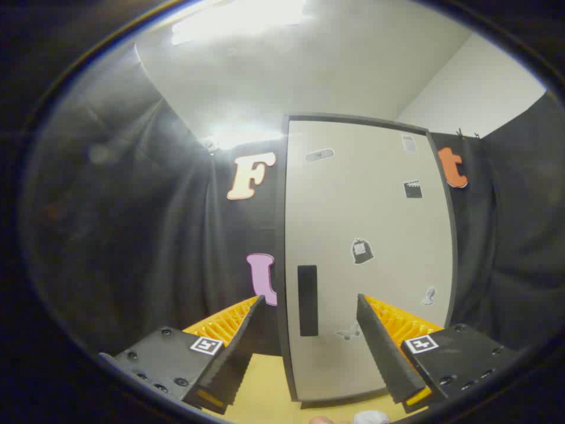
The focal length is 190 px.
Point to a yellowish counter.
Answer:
[271, 388]

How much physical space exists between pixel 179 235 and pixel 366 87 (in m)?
1.986

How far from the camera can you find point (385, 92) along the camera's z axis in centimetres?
132.2

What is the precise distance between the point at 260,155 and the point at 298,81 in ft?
3.102

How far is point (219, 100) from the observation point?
1550 millimetres

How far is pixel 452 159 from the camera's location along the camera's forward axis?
65.6 cm

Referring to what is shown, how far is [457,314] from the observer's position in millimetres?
518

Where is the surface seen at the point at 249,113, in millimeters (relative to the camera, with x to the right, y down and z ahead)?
(-400, -1190, 1786)

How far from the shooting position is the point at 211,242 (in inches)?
37.35

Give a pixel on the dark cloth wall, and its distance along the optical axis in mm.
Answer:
(159,235), 733 mm

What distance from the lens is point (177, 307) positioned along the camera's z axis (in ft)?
2.338

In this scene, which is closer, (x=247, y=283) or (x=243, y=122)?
(x=247, y=283)

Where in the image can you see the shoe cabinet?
[368,259]

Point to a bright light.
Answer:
(241, 23)

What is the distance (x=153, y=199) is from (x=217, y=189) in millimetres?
470

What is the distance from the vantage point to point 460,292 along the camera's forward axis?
0.537 meters

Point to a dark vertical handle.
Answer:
(307, 300)

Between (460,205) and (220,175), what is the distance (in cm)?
136.0

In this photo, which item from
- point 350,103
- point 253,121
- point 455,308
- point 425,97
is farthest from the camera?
point 253,121

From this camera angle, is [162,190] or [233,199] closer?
[162,190]

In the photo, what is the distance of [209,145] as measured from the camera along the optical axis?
1.272 meters

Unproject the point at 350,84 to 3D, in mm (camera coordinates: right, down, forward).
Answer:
(544, -1363, 1320)
